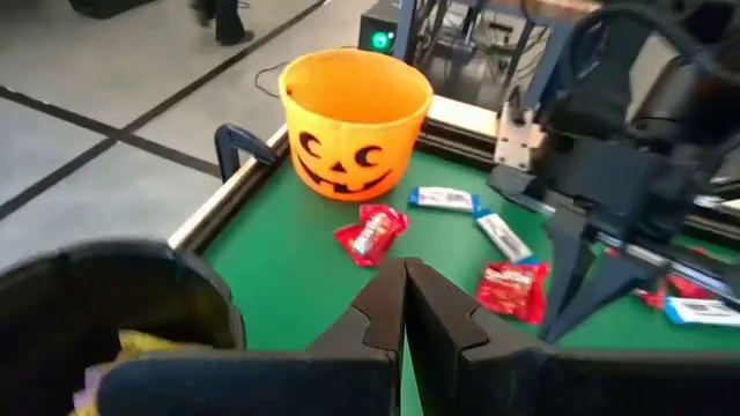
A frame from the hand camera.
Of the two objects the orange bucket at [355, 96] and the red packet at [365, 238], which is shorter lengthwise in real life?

The red packet.

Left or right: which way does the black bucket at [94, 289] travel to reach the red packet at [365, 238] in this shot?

Right.

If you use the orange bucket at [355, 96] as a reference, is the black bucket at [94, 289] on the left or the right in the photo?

Left.

